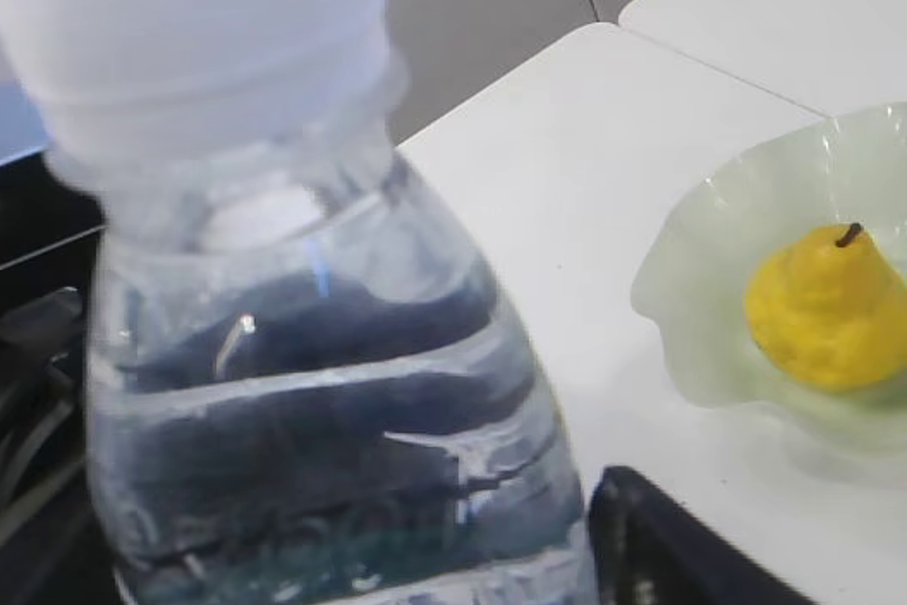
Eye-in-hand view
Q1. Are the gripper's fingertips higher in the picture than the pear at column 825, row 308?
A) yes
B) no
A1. B

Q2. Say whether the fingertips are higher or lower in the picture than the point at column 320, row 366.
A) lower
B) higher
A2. A

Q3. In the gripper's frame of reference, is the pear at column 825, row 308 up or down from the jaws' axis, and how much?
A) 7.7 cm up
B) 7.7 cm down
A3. B

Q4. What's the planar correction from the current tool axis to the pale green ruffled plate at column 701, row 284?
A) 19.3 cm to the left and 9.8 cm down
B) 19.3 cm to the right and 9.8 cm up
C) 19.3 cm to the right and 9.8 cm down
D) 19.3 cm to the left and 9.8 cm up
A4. C

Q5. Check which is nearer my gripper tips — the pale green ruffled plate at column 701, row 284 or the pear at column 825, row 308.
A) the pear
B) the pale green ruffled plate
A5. A

